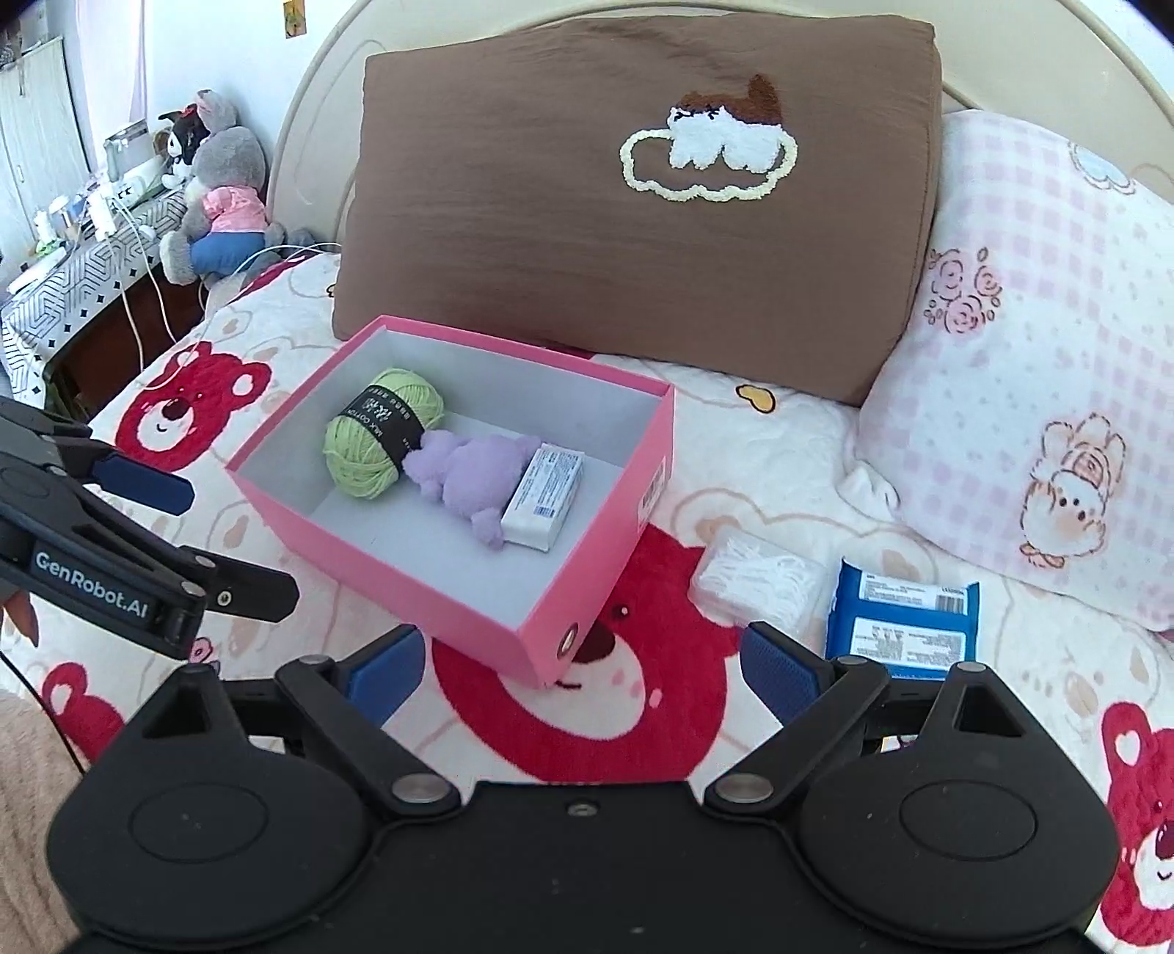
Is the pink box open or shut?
The pink box is open at the top.
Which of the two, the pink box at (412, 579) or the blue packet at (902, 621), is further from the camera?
The blue packet.
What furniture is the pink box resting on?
Bed
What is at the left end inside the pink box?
A ball of green yarn
